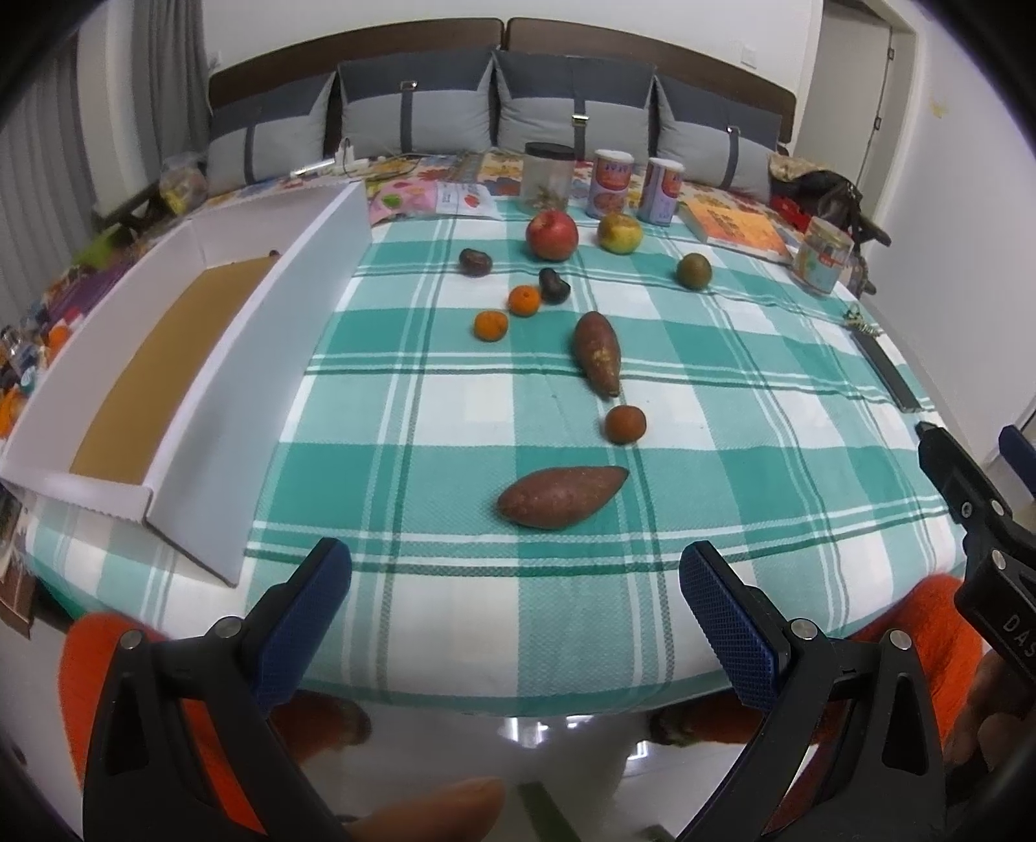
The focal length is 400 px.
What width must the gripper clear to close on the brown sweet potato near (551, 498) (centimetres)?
About 3.7 centimetres.
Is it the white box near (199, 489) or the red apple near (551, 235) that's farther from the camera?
The red apple is further.
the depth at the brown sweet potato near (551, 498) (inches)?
9.3 inches or so.
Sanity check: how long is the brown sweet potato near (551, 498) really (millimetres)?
It's 74 millimetres long.
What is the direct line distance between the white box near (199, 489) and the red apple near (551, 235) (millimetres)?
440 millimetres or so.
